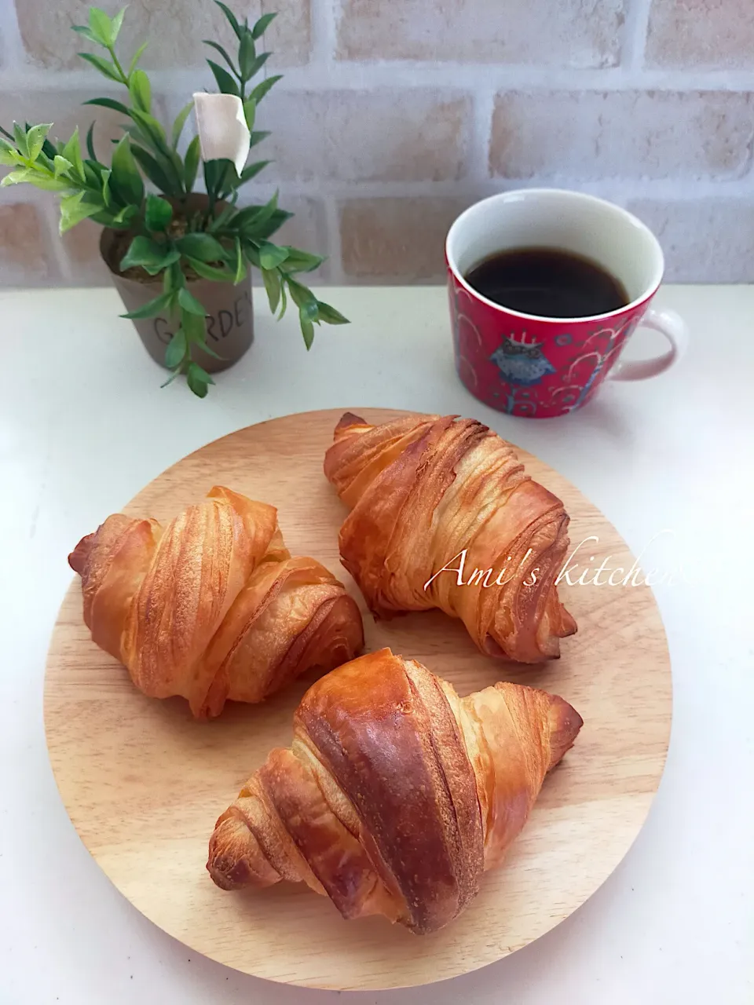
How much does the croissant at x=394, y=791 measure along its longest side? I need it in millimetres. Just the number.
127

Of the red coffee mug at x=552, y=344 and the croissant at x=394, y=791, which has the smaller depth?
croissant

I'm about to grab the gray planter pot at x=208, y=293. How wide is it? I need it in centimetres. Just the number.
7.1

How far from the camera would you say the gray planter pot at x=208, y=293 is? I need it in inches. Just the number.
20.7

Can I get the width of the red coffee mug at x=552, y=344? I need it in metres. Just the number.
0.093

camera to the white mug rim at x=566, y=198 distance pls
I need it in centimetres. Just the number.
53.2

